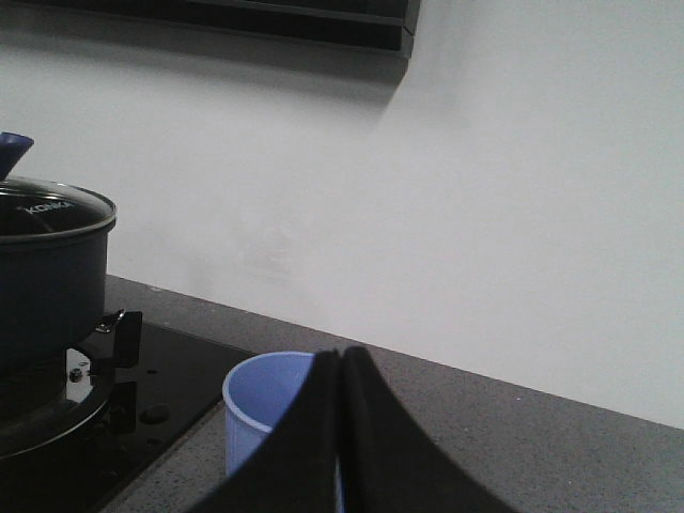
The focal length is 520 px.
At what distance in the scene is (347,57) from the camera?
534 millimetres

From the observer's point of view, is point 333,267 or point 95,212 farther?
point 333,267

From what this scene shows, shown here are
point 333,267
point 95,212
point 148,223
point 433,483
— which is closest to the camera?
point 433,483

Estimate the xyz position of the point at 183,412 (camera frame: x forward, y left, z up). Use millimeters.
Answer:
(408, 126, -129)

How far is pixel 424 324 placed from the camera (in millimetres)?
569

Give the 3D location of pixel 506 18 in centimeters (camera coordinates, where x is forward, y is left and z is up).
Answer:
(48.2, -14.6, 20.7)

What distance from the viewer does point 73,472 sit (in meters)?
0.331

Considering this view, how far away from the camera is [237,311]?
620 millimetres

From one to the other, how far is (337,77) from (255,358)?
13.41 inches

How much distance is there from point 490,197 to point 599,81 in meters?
0.137

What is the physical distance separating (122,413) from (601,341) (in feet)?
1.439

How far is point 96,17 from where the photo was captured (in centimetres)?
55.7

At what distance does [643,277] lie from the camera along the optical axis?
496mm

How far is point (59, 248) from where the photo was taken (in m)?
0.329

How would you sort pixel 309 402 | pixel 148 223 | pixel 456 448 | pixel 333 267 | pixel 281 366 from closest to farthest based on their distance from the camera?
pixel 309 402 < pixel 281 366 < pixel 456 448 < pixel 333 267 < pixel 148 223

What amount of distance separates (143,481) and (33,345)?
0.111m

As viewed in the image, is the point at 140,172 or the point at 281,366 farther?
the point at 140,172

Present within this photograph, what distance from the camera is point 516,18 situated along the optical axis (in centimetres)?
47.9

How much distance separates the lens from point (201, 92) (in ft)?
1.935

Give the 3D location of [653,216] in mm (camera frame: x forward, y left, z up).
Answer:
(482, -280, 26)

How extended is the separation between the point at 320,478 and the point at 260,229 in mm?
548

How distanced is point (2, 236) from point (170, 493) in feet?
0.610

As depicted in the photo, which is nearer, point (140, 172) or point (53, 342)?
point (53, 342)
